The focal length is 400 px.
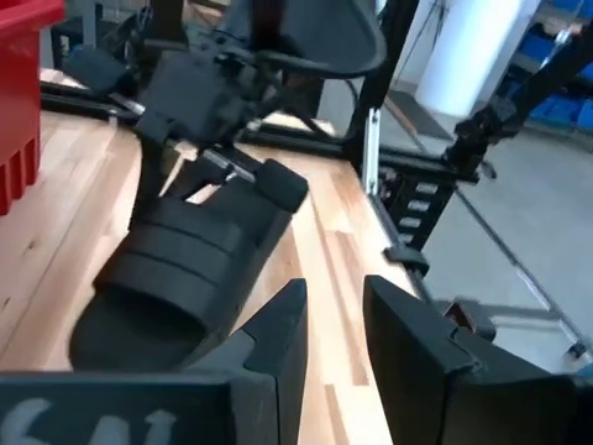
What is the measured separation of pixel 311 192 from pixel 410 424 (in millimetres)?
568

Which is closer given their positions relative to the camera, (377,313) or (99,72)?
(377,313)

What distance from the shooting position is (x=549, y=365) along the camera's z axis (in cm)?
174.4

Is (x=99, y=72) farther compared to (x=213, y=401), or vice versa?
(x=99, y=72)

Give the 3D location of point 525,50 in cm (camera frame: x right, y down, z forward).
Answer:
(268.4, -201.9, 461.9)

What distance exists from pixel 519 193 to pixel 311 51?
3682mm

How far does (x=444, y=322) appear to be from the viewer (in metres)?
0.08

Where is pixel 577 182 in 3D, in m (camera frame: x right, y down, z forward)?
(2.894, -0.414, 4.040)

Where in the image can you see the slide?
(182, 272)

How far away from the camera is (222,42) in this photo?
0.26m

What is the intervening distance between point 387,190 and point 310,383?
52.7cm

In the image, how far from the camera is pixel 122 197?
50.4 cm

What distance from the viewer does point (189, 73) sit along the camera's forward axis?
233 millimetres

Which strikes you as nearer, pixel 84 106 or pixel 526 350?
pixel 84 106

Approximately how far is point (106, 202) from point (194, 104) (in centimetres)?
30.8

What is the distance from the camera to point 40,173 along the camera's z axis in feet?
1.64

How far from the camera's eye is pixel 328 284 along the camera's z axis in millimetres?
465

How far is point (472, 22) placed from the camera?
12.900 ft
